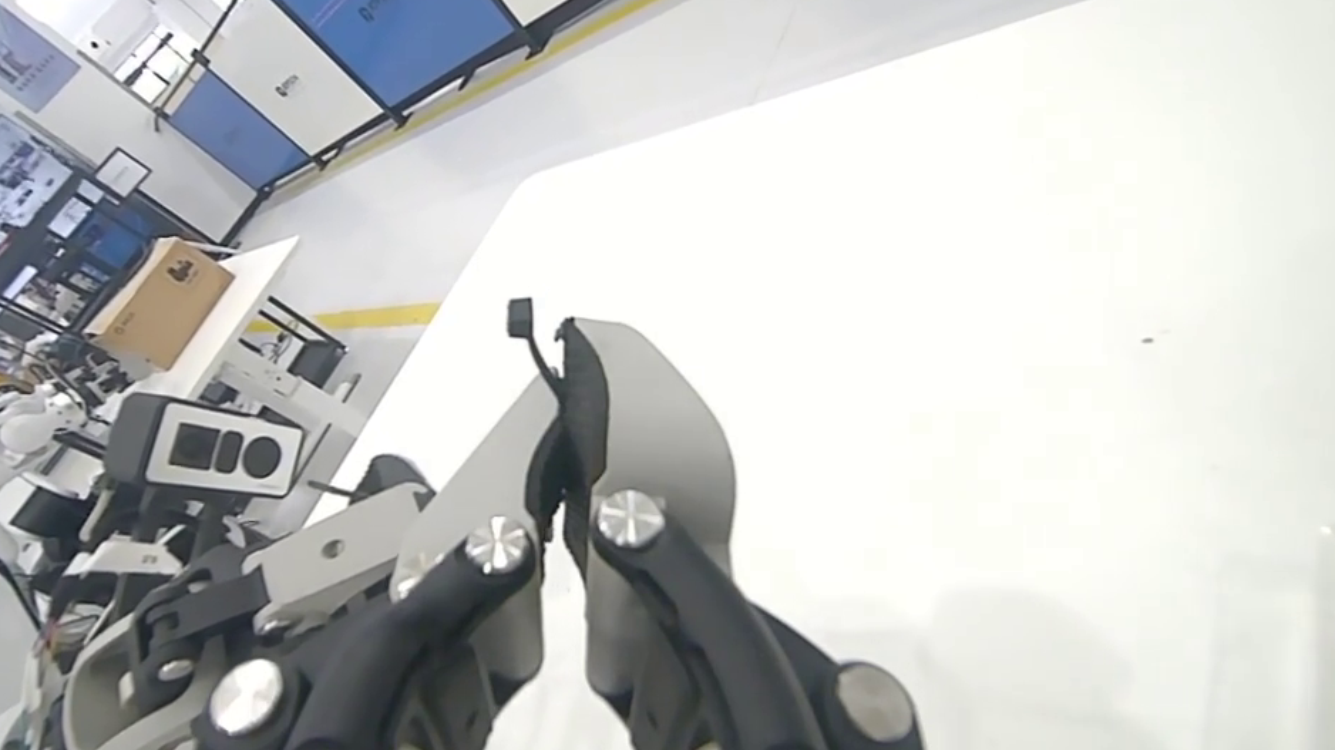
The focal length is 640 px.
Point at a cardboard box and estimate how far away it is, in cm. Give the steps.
Position in the image: (160, 309)
Opposite edges: (123, 356), (197, 250)
Span in the image = √((197 - 123)² + (356 - 250)²) = 129 px
Real span ≈ 30.1 cm
Distance from the camera = focal length · real span / span in the image = 640 · 30.1 / 129 = 149.3 cm
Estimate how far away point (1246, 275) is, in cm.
23.5
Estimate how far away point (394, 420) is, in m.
0.59
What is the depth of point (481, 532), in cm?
8.7
